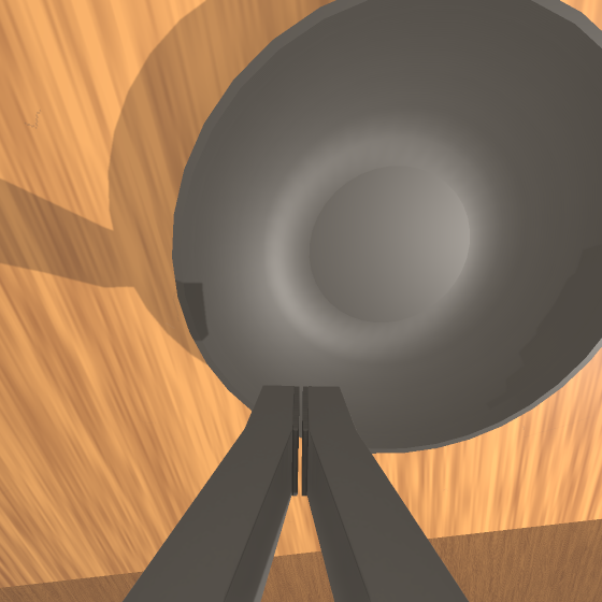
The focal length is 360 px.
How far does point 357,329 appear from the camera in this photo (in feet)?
0.614

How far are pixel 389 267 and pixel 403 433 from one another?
83 millimetres

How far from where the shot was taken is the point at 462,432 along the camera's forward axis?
0.562 ft

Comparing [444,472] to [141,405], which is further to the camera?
[444,472]

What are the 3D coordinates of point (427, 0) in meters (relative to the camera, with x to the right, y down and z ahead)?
(0.037, -0.089, 0.105)

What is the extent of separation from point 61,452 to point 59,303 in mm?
105

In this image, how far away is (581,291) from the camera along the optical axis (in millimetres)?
155

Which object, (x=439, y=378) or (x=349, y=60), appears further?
(x=439, y=378)

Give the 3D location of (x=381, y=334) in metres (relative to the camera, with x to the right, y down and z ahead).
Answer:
(0.043, 0.018, 0.189)

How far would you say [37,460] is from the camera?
8.83 inches

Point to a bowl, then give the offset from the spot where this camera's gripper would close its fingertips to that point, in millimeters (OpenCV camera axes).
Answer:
(403, 215), offset (47, -73, 59)

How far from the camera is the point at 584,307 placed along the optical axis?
0.508 feet

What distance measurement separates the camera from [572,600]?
4.838 ft

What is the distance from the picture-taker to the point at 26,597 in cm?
137.2

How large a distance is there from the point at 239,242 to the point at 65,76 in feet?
0.309

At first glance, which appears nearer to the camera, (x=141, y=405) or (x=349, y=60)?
(x=349, y=60)

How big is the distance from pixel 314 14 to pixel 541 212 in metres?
0.122

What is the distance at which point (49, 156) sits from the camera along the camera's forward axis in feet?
0.505
